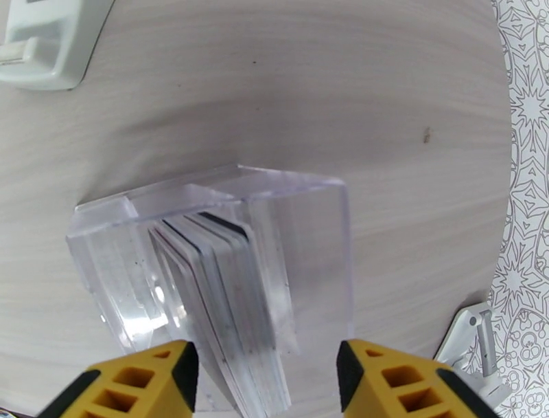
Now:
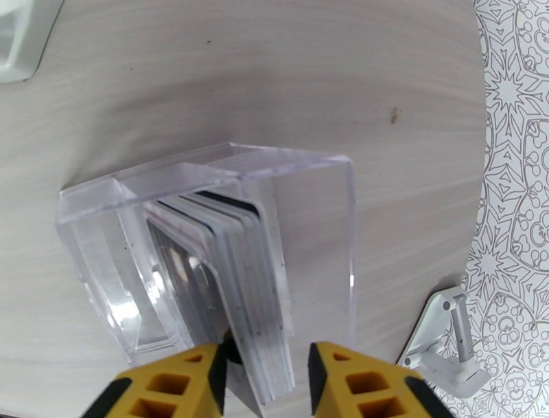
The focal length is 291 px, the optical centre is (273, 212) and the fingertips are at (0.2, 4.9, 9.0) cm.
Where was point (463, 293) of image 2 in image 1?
[489, 309]
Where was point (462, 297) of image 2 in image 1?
[488, 312]
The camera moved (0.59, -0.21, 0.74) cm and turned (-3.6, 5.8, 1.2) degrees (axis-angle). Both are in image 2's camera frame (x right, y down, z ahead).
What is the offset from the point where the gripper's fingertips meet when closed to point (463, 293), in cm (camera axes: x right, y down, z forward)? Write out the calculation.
In image 1: (489, 309)
Lens distortion: too large to triangulate
Estimated depth ≈ 23.2 cm
Right of the camera ≈ 19.2 cm
Down from the camera ≈ 8.1 cm
From the fingertips = (right, down, depth) - fingertips = (19.2, 8.1, 23.2) - (0.2, 4.9, 9.0) = (19.0, 3.2, 14.2) cm
Is that point where the fingertips would close? no
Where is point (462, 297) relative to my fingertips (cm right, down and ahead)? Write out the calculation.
In image 1: (488, 312)
Lens distortion: too large to triangulate
Estimated depth ≈ 22.5 cm
Right of the camera ≈ 18.5 cm
Down from the camera ≈ 8.2 cm
From the fingertips = (right, down, depth) - fingertips = (18.5, 8.2, 22.5) - (0.2, 4.9, 9.0) = (18.3, 3.3, 13.5) cm
Is that point where the fingertips would close? no
